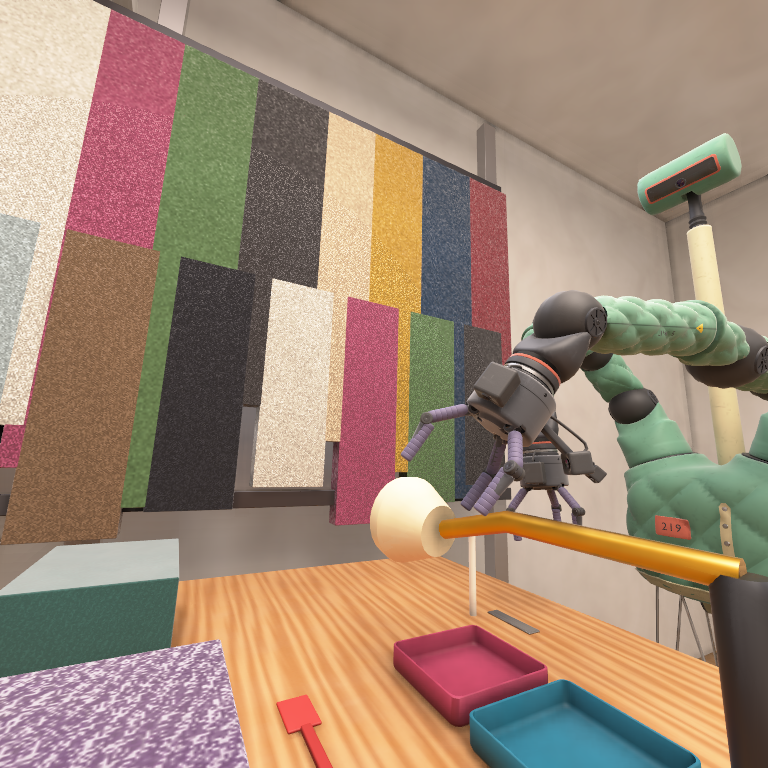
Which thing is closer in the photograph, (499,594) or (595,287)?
(499,594)

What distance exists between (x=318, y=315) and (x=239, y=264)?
24.0 centimetres

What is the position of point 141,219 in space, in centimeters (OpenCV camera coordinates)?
(-57.4, -38.9, 89.8)

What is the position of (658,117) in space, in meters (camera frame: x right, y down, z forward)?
(1.476, -1.433, 2.042)

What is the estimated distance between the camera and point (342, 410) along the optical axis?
1.064 metres

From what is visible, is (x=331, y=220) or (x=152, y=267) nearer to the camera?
(x=152, y=267)

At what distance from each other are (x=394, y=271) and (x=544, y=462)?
31.06 inches

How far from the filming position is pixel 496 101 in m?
1.979

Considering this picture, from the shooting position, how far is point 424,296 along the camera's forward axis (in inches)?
49.85

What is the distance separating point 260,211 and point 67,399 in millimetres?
648

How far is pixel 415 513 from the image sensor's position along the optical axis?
17.82 inches

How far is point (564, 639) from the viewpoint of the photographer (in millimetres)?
572

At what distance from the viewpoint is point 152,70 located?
0.963m

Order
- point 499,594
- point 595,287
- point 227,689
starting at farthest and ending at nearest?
point 595,287
point 499,594
point 227,689

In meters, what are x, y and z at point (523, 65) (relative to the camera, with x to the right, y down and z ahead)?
(0.659, -1.506, 1.795)

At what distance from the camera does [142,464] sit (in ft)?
2.706

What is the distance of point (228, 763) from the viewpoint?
0.492ft

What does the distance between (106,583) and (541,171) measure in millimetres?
2673

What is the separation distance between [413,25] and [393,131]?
408mm

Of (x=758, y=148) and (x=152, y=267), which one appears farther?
(x=758, y=148)

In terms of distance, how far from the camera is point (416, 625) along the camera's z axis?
0.604 meters

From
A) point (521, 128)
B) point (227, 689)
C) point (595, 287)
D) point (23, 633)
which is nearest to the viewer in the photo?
point (227, 689)

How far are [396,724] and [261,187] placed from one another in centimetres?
116.7
